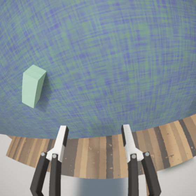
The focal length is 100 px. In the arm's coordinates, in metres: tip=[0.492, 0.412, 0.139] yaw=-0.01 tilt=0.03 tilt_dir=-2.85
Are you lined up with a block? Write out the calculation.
Block: at (32, 85)
Spot straight below the gripper: (96, 87)
Gap right in the picture: about -0.107 m
Gap up in the picture: about 0.035 m
Picture right, in the arm's axes = (cos(yaw), sin(yaw)) = (cos(-0.01), sin(-0.01)) = (1.000, -0.010)
Picture up, in the arm's axes = (-sin(yaw), cos(yaw)) = (0.010, 1.000)
Move = gap right * picture right + gap up * picture up = -0.107 * (1.000, -0.010) + 0.035 * (0.010, 1.000) = (-0.107, 0.036) m
Goal = tip + move = (0.492, 0.412) + (-0.107, 0.036) = (0.385, 0.448) m
Distance to move = sqrt((-0.107)^2 + 0.036^2) = 0.113 m
Lined up (within 0.02 m)? 0.113 >= 0.02, so no
